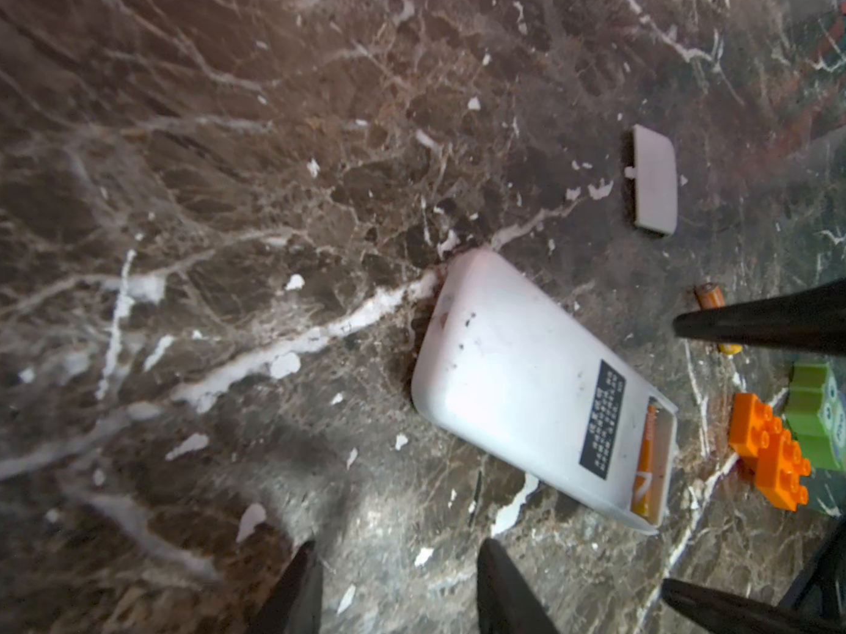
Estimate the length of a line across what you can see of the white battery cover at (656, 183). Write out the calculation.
Physical size ~ 5.0 cm
Edges: (655, 131), (657, 231)
Size in the image = sqrt((657 - 655)**2 + (231 - 131)**2) = 100 px
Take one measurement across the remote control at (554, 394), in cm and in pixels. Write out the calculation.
Physical size ~ 5.4 cm
Edges: (515, 467), (589, 331)
Size in the image = sqrt((589 - 515)**2 + (467 - 331)**2) = 155 px
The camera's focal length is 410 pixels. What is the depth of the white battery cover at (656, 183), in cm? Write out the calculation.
Distance from the camera = focal length * physical size / size in the image = 410 * 5.0 / 100 = 20.5 cm
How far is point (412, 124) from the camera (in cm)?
13.5
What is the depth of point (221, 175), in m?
0.102
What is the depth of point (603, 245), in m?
0.189
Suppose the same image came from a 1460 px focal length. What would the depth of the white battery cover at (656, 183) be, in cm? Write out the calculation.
Distance from the camera = focal length * physical size / size in the image = 1460 * 5.0 / 100 = 73.0 cm
